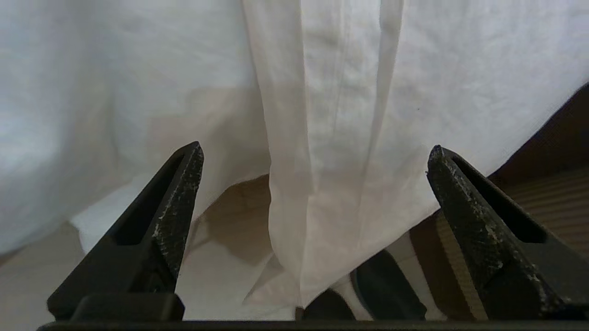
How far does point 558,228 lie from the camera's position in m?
0.42

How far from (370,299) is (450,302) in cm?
17.9

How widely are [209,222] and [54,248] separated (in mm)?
244

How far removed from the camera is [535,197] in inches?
17.56

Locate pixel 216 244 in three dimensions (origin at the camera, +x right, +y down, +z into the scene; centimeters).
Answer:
(-14.8, 14.3, 54.4)

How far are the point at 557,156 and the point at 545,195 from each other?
7.1 centimetres

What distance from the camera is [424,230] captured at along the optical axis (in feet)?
2.17

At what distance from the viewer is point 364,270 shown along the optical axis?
668 mm

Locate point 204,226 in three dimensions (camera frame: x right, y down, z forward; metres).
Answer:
(-0.173, 0.111, 0.552)

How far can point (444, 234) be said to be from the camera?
59.9 centimetres

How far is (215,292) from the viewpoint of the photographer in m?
0.53

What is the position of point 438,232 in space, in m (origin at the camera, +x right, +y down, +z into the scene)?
(0.294, 0.138, 0.618)

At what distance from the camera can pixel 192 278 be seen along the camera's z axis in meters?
0.52

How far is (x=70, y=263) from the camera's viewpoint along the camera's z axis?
478 mm

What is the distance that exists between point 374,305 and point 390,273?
8.6 cm

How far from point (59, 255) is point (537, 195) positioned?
75.2cm

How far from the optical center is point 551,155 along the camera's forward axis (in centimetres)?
46.1
